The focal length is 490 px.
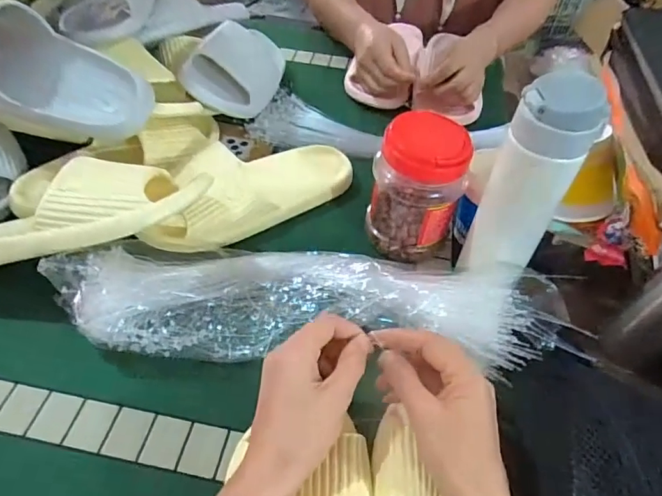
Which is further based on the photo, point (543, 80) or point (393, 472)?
point (543, 80)

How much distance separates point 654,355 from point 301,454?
342 mm

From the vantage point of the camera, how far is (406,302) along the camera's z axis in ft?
1.464

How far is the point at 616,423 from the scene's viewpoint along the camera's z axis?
1.173 feet

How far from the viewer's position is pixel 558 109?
0.358 m

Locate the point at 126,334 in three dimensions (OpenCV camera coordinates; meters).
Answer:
(-0.176, 0.074, 0.423)

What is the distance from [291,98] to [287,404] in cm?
52.2

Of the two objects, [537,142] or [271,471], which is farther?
[537,142]

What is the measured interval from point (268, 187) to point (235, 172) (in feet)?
0.138

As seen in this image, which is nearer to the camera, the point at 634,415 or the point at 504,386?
the point at 634,415

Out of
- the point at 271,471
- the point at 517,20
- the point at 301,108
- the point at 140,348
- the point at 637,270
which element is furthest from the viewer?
the point at 517,20

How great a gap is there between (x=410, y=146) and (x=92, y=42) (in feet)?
1.286

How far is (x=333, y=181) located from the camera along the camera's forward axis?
60.1 centimetres

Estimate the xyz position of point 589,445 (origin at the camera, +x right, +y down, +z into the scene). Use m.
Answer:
(0.185, 0.142, 0.353)

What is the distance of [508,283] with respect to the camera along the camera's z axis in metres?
0.453

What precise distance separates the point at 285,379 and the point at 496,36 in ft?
2.179

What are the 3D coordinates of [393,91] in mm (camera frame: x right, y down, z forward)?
(90, -228, 716)

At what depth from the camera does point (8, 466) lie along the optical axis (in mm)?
404

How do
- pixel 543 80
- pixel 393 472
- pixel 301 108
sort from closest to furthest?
1. pixel 393 472
2. pixel 543 80
3. pixel 301 108

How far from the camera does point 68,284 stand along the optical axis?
417mm

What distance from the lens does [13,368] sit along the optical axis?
16.94 inches

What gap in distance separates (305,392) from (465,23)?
0.837 meters

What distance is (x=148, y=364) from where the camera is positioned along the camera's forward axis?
1.437 ft
